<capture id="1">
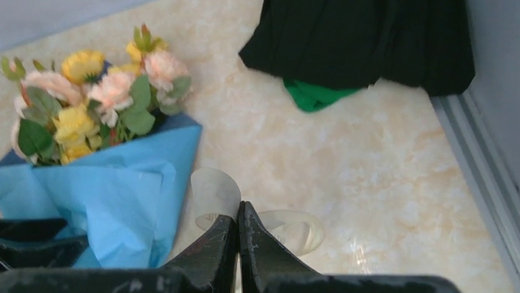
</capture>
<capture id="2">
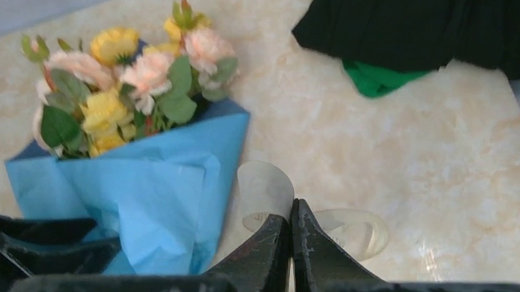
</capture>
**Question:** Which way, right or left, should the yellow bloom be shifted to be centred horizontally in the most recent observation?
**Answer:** Right.

